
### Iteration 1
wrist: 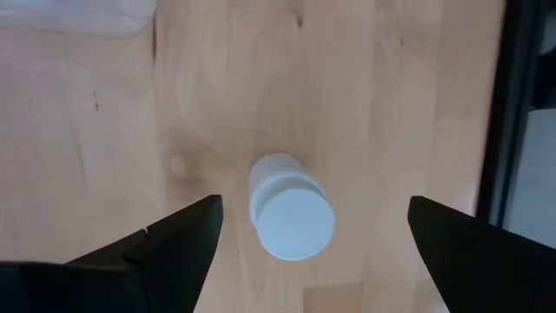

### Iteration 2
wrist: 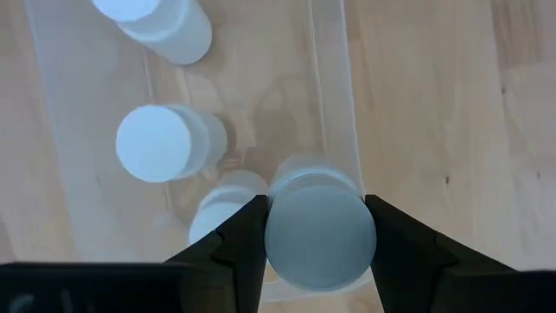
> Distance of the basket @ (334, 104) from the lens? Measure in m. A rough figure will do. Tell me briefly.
Approximately 0.21 metres.

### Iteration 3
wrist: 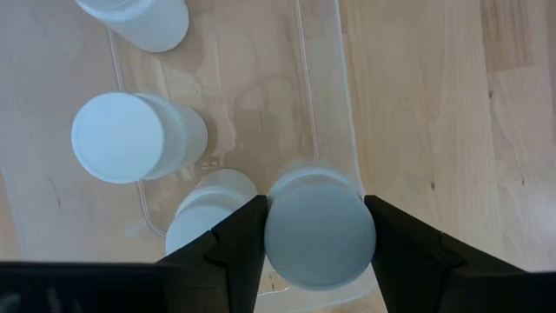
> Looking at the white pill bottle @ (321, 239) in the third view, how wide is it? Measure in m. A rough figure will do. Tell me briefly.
It's about 0.03 metres across.
